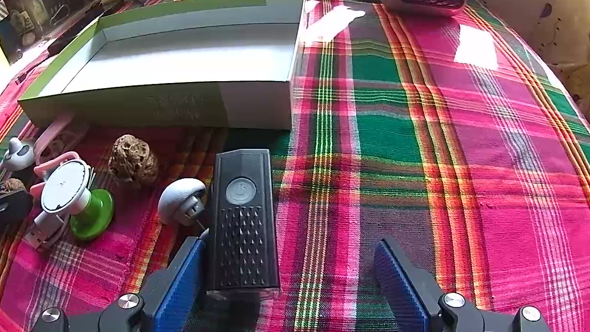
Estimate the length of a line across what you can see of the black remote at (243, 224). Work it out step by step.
Physical size ≈ 2.5 cm
Opposite edges: (211, 224), (274, 224)
Size in pixels = 274 - 211 = 63 px
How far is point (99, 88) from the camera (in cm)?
15.3
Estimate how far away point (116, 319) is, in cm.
6.0
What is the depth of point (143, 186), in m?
0.139
